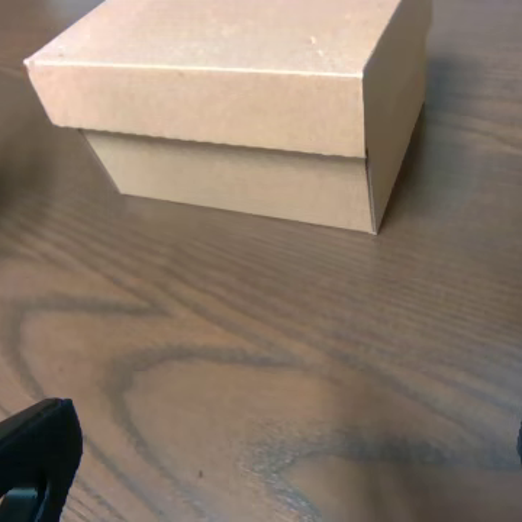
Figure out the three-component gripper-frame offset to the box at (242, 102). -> You'd move 2.5 centimetres to the left, 4.7 centimetres up and 15.8 centimetres forward.
